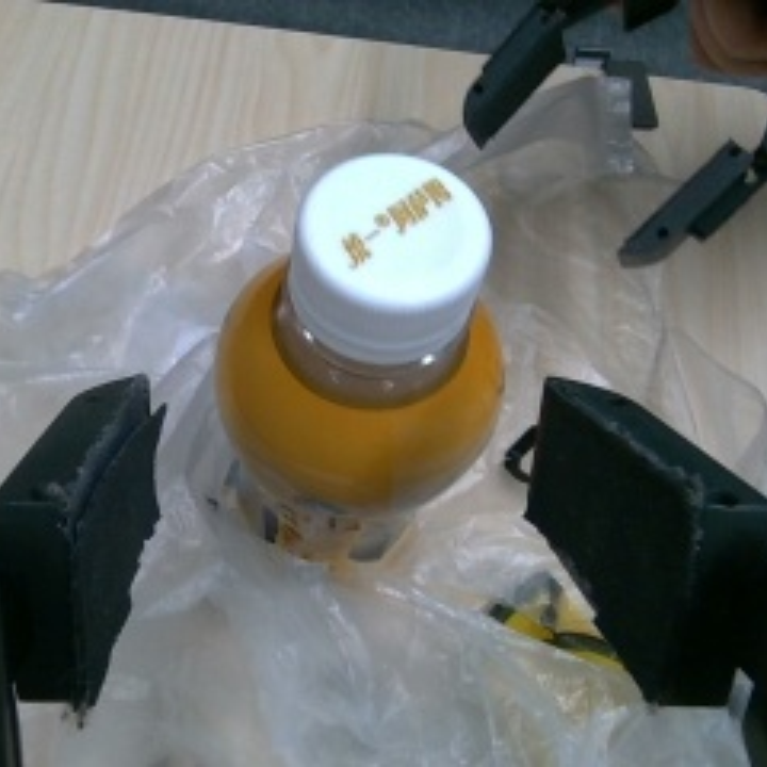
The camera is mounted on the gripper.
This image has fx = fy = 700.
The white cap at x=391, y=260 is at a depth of 4 inches.
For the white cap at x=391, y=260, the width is 1 inch.
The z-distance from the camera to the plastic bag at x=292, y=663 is 7 inches.
